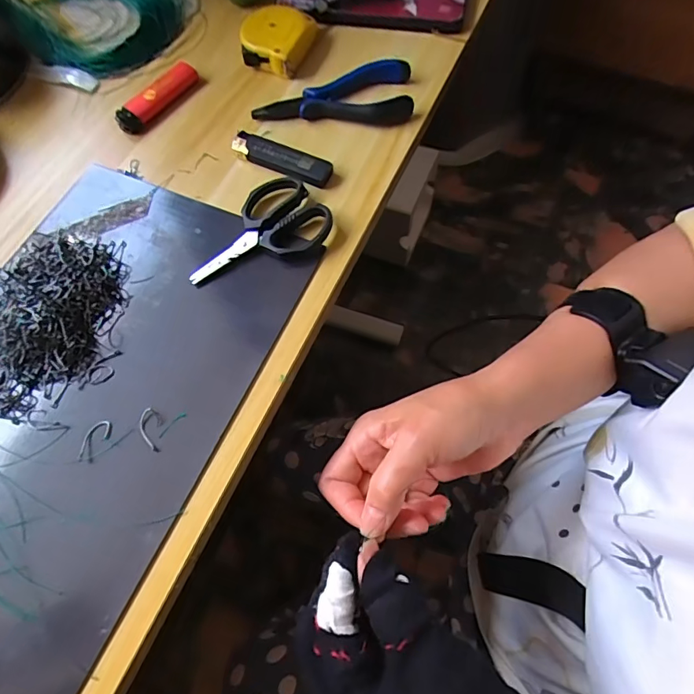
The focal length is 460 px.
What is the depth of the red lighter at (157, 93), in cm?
36.6
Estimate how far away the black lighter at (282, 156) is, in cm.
33.7
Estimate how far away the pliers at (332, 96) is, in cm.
35.8
